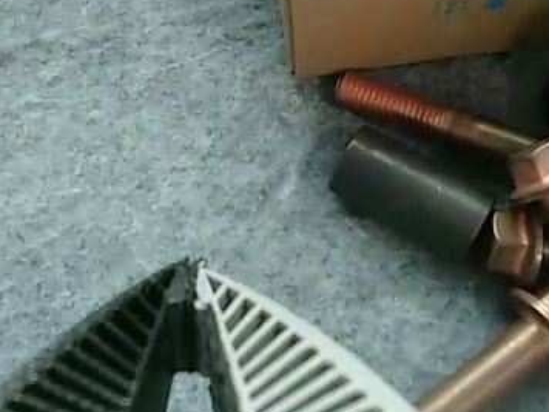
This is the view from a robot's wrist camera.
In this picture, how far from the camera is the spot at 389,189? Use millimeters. 157
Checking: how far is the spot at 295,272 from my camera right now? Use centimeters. 16.6
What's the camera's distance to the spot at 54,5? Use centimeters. 19.3
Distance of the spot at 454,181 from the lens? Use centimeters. 15.5
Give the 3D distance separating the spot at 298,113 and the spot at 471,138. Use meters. 0.043
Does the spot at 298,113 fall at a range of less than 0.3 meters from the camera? Yes.
